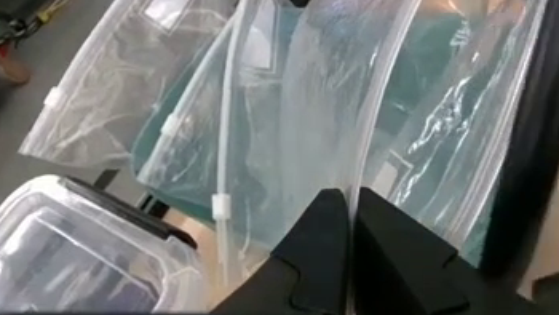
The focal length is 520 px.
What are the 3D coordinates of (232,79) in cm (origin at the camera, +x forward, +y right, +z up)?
(31.9, -2.9, 4.9)

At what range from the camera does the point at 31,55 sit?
2701 millimetres

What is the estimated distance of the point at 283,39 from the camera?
35.8 centimetres

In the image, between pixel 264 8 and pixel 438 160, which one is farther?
pixel 264 8

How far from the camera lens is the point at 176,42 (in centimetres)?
41.4

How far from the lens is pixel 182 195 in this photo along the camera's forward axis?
0.365 meters

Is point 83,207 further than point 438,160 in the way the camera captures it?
Yes

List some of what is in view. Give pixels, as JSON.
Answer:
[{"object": "clear plastic bag", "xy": [443, 106]}]

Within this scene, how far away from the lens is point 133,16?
0.403m

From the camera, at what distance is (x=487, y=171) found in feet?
0.453

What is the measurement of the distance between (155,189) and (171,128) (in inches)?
1.74

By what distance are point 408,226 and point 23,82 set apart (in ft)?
9.340

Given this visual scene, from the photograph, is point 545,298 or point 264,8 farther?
point 264,8

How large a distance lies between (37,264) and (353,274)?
29.4cm

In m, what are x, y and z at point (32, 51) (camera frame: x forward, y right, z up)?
(2.717, -1.308, 0.561)

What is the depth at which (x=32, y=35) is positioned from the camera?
111.88 inches

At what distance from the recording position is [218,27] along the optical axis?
0.431 m

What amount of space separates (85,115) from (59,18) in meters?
2.781
